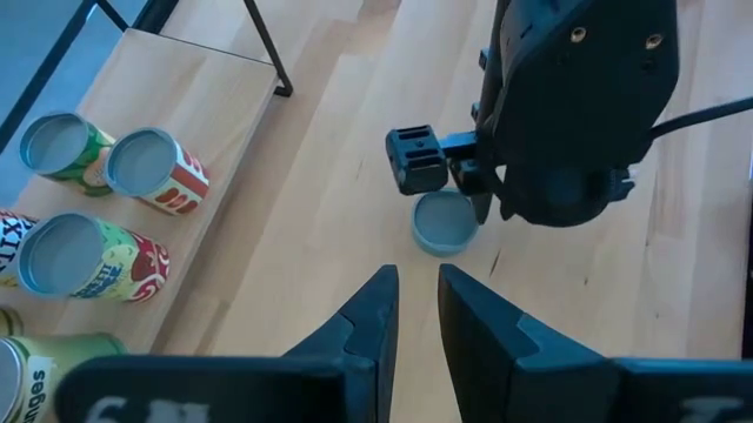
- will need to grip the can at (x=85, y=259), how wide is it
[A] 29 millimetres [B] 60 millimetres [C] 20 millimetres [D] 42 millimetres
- B
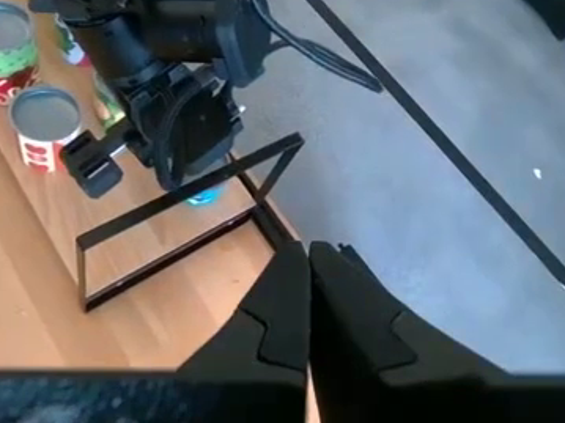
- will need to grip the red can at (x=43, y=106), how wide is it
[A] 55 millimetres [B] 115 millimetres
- A
